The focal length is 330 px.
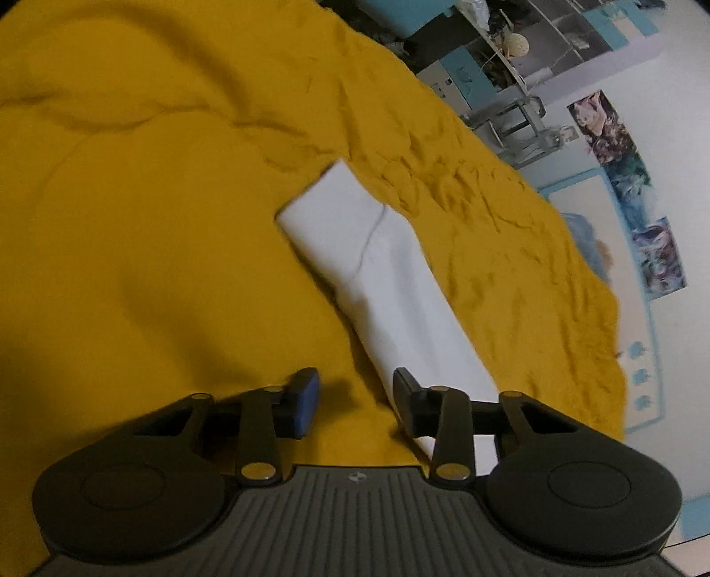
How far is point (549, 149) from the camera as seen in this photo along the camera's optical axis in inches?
55.64

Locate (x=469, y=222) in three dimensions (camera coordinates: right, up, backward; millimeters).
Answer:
(167, 108, -458)

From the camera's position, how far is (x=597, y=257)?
117.6 centimetres

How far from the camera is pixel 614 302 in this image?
1150 millimetres

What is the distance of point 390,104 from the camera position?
334 millimetres

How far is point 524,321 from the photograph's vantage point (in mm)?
545

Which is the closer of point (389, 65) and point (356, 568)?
point (356, 568)

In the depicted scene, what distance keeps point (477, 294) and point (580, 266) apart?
0.998 metres

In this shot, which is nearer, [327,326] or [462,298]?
[327,326]

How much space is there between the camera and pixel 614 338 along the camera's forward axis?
1124 millimetres

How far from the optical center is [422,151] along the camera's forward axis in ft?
1.230

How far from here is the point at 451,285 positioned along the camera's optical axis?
1.145 ft

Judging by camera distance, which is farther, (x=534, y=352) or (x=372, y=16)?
(x=372, y=16)

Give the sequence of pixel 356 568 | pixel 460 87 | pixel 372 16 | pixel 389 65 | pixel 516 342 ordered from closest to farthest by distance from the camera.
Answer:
pixel 356 568 → pixel 389 65 → pixel 516 342 → pixel 372 16 → pixel 460 87

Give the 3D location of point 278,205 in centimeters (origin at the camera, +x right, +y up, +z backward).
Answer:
(-4.4, 5.3, -18.4)

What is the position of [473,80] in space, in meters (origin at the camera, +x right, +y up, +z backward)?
(0.607, 1.108, -1.367)

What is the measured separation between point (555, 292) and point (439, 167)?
2.455ft

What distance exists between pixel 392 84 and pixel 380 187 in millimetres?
183

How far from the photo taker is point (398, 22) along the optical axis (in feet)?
3.718

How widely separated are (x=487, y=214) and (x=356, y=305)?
44.0 centimetres

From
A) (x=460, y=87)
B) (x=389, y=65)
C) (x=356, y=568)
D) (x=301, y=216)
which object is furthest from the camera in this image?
(x=460, y=87)

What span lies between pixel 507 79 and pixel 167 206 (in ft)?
5.794

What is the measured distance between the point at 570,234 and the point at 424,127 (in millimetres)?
971
